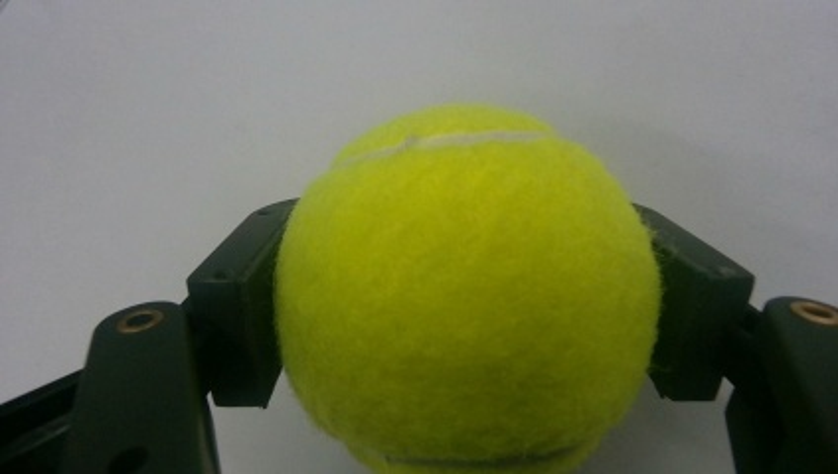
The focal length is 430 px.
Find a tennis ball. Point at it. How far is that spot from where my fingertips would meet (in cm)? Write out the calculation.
Where the fingertips would meet: at (452, 261), depth ≈ 11.2 cm
Tennis ball: at (469, 285), depth ≈ 5.9 cm
Forward = object depth - fingertip depth = 5.9 - 11.2 = -5.3 cm
Right of the fingertips ≈ -0.2 cm
Down from the fingertips ≈ 0.0 cm
Total distance = √(forward² + right² + down²) = √((-5.3)² + (-0.2)² + 0.0²) = 5.3 cm
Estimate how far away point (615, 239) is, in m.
0.067
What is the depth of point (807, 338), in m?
0.062
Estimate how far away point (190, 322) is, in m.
0.072
